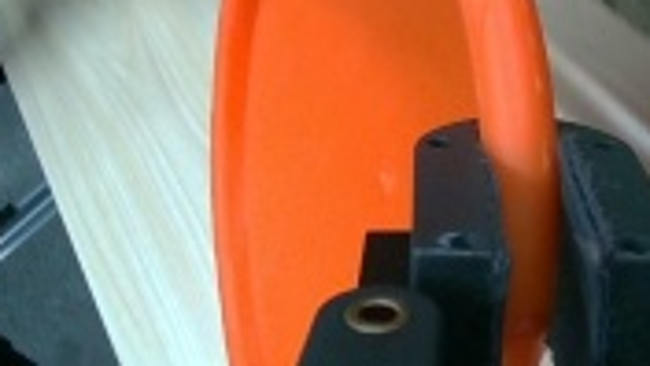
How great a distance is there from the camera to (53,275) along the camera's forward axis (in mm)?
1473

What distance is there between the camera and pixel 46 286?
1470mm

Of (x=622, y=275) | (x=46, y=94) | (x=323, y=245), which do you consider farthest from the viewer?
(x=46, y=94)

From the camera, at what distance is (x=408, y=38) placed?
16.3cm

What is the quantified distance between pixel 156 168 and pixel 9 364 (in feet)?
1.103

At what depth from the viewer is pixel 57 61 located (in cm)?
47.5

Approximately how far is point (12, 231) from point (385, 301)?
1.582m

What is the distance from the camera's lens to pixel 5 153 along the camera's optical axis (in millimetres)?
1633

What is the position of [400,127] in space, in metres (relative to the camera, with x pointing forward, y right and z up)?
(0.169, 0.016, 0.012)

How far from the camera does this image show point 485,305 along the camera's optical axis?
0.072 m

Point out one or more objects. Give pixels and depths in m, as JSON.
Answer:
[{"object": "orange plate", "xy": [345, 94], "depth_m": 0.184}]

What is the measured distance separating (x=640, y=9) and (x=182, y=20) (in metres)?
0.249

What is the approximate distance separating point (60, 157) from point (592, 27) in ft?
0.915

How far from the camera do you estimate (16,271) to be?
1.527 m

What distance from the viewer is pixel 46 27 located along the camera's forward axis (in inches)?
19.54

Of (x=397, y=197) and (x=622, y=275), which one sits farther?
(x=397, y=197)

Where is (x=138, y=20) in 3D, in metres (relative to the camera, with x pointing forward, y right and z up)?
(0.454, -0.101, 0.090)

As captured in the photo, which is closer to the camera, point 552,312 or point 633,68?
point 552,312
